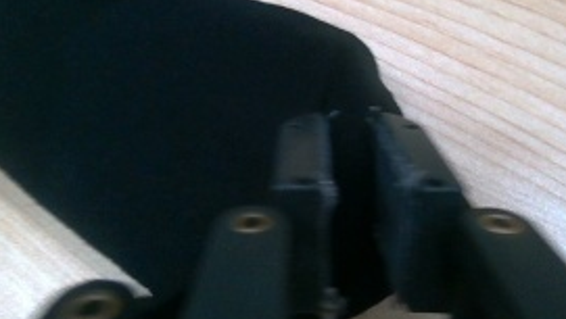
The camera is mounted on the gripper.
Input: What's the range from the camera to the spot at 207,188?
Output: The camera is separated from the spot at 207,188 by 100 millimeters.
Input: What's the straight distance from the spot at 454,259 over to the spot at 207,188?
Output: The actual distance between the spot at 454,259 and the spot at 207,188 is close to 53 millimeters.
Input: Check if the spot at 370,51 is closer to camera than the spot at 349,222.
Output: No.
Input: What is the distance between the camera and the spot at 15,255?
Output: The spot at 15,255 lies at roughly 127 millimeters from the camera.
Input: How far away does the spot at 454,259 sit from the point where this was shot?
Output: Looking through the camera, the spot at 454,259 is about 72 millimeters away.
